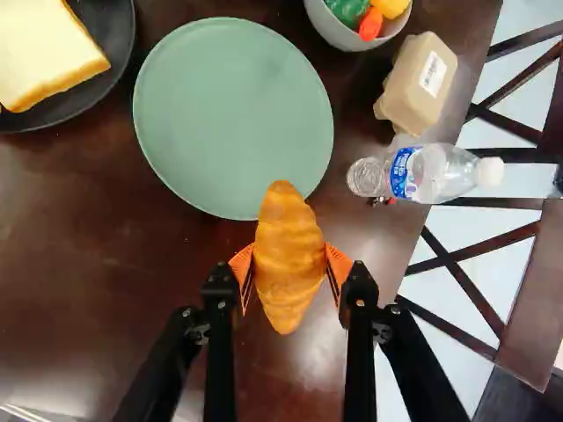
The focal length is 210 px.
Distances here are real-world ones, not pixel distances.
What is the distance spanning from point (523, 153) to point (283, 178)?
540 millimetres

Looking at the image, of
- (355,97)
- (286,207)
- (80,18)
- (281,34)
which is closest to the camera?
(286,207)

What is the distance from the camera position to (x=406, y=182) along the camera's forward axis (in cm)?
25.0

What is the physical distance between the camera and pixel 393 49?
0.366 metres

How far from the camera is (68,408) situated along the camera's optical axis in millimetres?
245

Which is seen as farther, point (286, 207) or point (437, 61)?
point (437, 61)

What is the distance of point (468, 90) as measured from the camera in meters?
0.431

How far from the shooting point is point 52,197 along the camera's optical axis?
0.756 ft

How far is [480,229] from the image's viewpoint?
1.420 meters

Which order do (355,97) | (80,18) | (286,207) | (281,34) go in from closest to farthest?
1. (286,207)
2. (80,18)
3. (281,34)
4. (355,97)

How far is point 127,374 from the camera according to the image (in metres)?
0.267

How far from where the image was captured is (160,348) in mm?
100

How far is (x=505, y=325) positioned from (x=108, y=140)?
0.776 metres

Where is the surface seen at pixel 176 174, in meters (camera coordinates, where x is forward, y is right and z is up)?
(0.260, -0.142, 0.057)

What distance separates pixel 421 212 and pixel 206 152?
400 mm

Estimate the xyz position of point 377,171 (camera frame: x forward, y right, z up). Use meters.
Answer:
(0.289, 0.120, 0.066)

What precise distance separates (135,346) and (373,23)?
0.503 metres

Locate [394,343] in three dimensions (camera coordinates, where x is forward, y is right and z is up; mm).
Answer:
(112, 56, -66)

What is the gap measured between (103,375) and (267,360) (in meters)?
0.218

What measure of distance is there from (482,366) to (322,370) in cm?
243.0

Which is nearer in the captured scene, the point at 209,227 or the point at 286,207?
the point at 286,207

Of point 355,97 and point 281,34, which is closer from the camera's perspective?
point 281,34

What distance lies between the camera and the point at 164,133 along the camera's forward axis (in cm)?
25.5
